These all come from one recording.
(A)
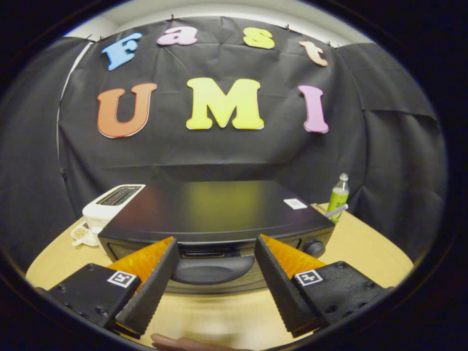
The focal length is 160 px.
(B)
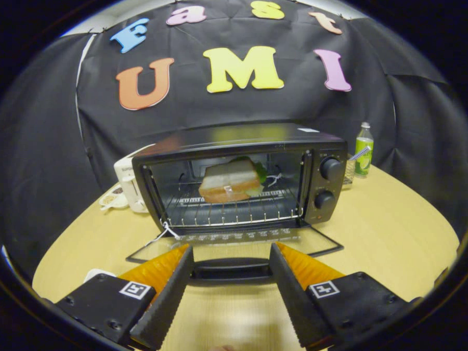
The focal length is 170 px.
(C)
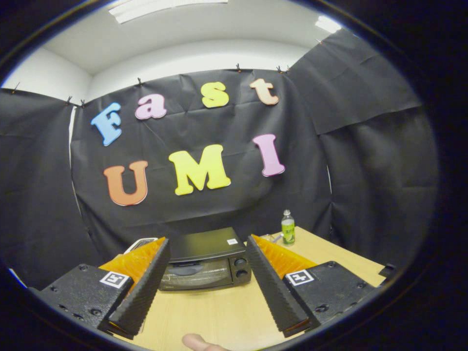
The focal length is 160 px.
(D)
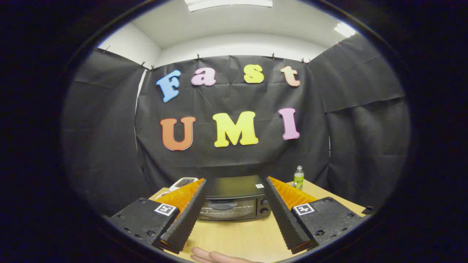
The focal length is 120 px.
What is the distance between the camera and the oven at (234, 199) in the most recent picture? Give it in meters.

0.362 meters

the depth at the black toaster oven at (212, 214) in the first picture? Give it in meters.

0.200 meters

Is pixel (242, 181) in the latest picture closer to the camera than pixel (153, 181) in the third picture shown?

Yep

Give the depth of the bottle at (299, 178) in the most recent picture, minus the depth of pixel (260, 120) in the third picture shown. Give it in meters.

-0.564 meters

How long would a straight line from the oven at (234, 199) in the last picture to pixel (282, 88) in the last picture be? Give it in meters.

1.167 meters

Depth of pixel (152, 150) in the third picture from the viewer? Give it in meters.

0.948 meters

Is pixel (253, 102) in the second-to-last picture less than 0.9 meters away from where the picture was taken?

Nope

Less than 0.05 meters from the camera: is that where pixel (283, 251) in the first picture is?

Nope

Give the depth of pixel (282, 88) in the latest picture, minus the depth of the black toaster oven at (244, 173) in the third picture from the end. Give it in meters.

0.760 meters

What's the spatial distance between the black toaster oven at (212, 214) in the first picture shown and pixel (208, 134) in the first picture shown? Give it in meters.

0.526 meters

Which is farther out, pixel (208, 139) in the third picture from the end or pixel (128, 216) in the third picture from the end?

Pixel (128, 216) in the third picture from the end

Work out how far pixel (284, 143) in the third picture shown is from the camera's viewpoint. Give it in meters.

1.092 meters

